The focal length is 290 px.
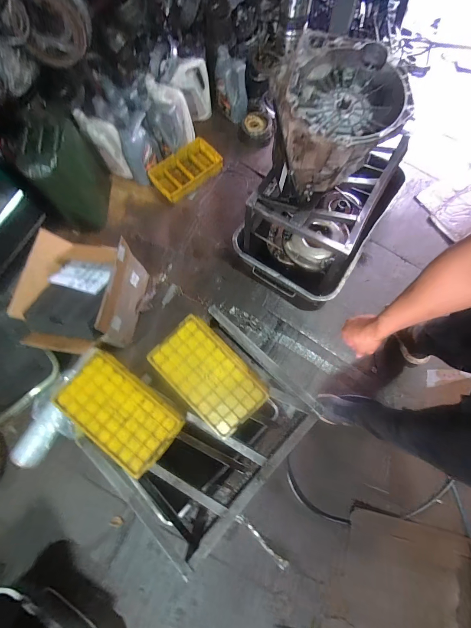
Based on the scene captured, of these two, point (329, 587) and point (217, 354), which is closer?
point (217, 354)

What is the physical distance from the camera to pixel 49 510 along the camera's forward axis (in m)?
1.161

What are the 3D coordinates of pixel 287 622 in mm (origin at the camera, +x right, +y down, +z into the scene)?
(181, 1079, 1030)

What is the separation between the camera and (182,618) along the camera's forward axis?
1.033m

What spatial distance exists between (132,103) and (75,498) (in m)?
1.746

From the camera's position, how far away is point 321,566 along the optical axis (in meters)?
1.069

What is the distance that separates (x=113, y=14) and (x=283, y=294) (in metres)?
1.504

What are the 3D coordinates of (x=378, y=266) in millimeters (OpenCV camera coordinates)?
(645, -212, 1326)

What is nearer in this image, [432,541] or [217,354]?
[217,354]

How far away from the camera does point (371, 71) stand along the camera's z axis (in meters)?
0.849

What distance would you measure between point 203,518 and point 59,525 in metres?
0.569

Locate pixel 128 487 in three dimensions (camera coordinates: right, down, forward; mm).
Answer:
(-320, 517, 879)

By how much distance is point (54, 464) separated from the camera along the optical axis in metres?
1.189

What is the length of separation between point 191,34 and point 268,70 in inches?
15.90

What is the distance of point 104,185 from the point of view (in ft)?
4.957

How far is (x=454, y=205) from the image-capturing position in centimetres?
144.1

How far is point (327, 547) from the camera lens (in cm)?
108.3

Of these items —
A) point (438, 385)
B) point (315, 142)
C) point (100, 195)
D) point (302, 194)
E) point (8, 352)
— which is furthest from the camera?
point (100, 195)

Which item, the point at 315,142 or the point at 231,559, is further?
the point at 231,559

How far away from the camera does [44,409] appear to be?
3.490ft

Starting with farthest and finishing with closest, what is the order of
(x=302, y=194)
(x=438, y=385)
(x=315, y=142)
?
(x=438, y=385) → (x=302, y=194) → (x=315, y=142)

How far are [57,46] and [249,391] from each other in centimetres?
156.3

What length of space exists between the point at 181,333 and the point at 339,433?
2.501ft
